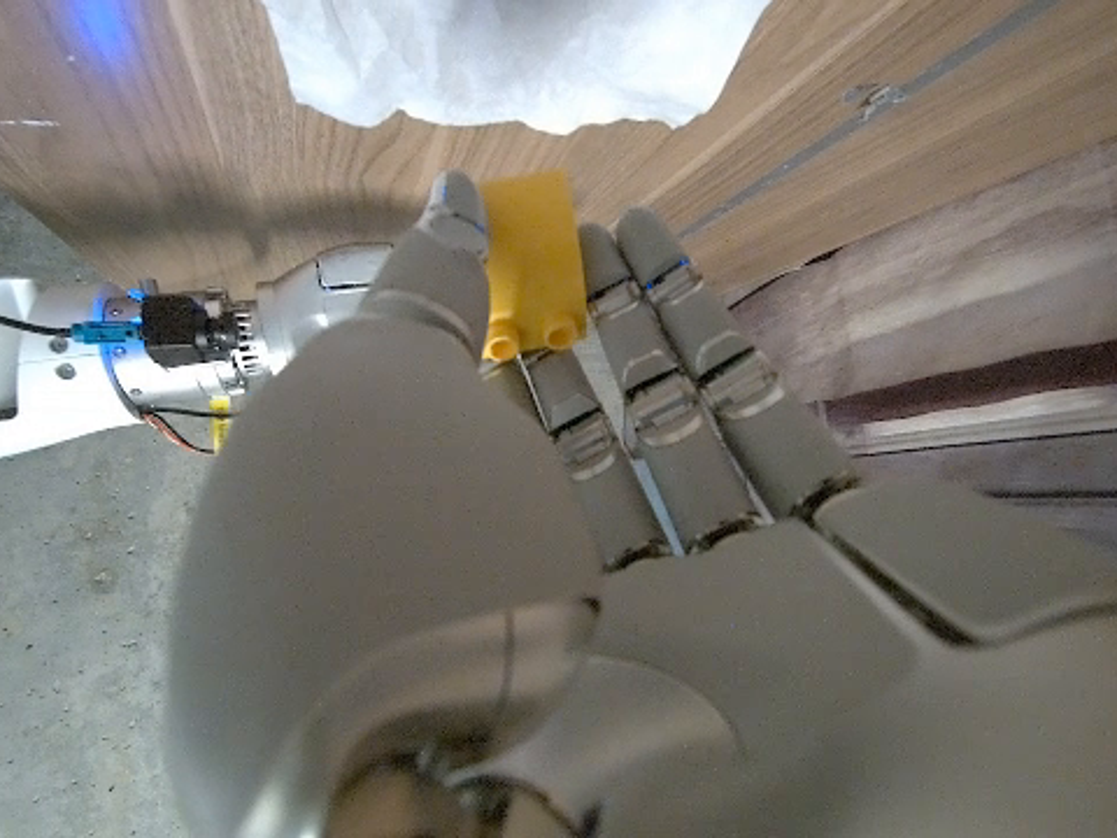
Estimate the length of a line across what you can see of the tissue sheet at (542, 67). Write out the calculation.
Real size ≈ 19.4 cm
Endpoints: (285, 67), (734, 67)
Apparent size = 734 − 285 = 449 px
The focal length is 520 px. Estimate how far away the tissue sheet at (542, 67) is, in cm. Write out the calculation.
Distance = focal length × real size / apparent size = 520 × 19.4 / 449 = 22.5 cm
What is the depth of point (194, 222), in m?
0.331
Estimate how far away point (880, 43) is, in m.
0.255
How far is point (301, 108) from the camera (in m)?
0.239
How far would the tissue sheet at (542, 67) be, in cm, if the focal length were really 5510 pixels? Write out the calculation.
Distance = focal length × real size / apparent size = 5510 × 19.4 / 449 = 238.1 cm
